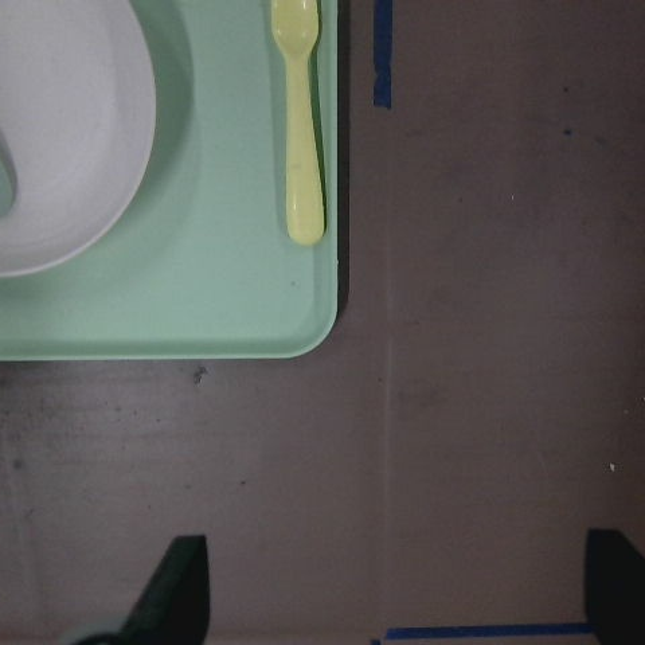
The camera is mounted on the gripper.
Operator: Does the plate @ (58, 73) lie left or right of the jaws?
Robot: Left.
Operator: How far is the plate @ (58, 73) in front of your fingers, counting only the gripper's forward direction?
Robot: 0.198 m.
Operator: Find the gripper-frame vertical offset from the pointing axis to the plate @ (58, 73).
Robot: Up by 0.176 m.
